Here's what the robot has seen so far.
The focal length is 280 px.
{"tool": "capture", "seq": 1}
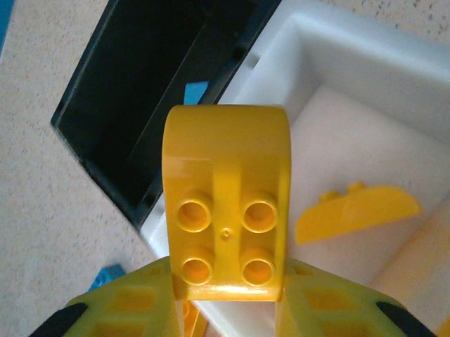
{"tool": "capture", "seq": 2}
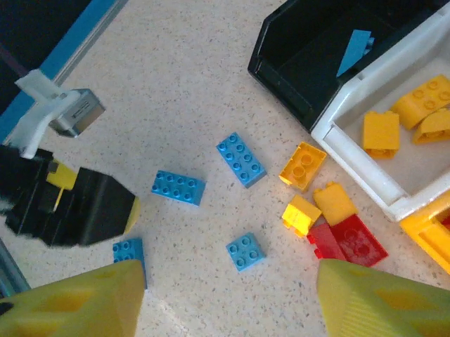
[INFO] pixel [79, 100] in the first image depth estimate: 19.3 centimetres
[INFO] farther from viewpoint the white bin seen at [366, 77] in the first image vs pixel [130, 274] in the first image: The white bin seen at [366, 77] in the first image
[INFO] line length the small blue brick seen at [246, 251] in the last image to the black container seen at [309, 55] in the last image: 26.1 centimetres
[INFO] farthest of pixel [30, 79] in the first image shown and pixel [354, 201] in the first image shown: Pixel [30, 79] in the first image shown
